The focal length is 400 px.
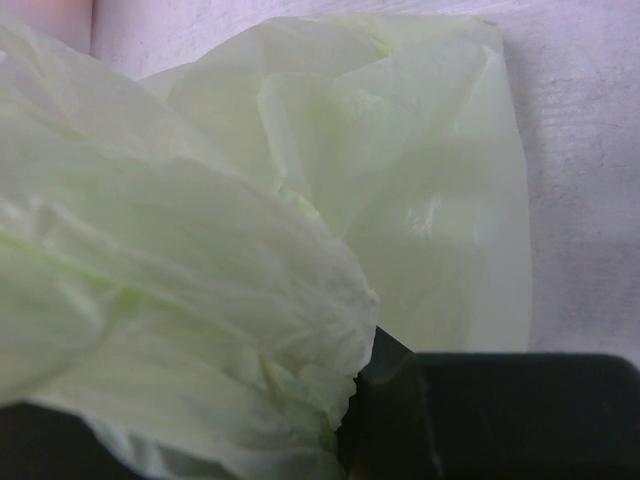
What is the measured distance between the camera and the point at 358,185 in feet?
0.608

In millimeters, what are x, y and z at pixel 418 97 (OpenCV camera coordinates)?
(44, -62, 173)

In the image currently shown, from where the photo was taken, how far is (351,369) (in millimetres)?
72

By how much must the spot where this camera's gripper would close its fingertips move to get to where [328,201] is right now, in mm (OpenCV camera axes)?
(8, -36, 39)

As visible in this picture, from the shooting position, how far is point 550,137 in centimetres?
15.6

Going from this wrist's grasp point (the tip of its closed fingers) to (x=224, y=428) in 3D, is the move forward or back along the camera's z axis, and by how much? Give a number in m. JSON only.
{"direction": "back", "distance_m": 0.106}

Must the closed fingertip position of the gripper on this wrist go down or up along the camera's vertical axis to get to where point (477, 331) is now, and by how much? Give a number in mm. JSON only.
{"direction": "down", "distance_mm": 22}

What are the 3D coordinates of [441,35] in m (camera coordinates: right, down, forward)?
(0.053, -0.088, 0.168)

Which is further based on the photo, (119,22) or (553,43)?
(119,22)

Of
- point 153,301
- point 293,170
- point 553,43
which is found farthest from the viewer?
point 293,170

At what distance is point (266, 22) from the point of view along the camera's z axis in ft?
0.710

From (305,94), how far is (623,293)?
0.162m

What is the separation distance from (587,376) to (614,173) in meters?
0.150

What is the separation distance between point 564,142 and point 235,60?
16.8 centimetres

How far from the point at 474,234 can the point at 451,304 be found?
0.032 m

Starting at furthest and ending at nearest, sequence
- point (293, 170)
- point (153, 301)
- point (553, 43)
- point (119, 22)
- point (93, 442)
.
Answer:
point (119, 22) → point (293, 170) → point (553, 43) → point (153, 301) → point (93, 442)

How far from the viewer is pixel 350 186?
0.186 meters

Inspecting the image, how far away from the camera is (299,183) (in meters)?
0.192

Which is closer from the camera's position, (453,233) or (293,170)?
(453,233)

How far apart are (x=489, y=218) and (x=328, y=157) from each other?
0.257 feet

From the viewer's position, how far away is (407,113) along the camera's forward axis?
175 mm

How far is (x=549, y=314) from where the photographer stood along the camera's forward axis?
16.5cm

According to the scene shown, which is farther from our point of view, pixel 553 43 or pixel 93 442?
pixel 553 43

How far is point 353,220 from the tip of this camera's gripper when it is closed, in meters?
0.048

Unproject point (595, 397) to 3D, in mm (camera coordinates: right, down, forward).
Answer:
(22, 12, 30)

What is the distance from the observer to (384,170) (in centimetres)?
18.1

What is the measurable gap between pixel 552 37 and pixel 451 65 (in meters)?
0.038
